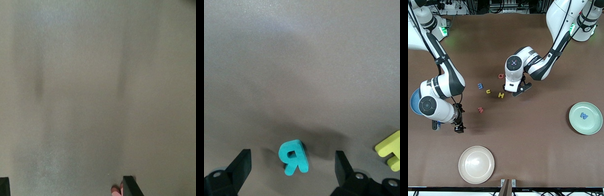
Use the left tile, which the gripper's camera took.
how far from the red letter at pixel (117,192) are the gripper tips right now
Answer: About 123 millimetres.
